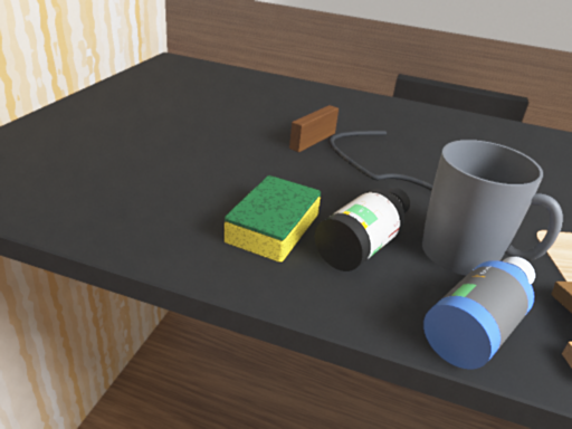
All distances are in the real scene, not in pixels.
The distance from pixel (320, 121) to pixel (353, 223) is 27 cm.
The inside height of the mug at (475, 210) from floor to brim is 10 cm.
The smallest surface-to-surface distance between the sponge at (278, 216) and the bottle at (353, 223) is 2 cm.
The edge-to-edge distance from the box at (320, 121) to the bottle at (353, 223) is 17 cm.
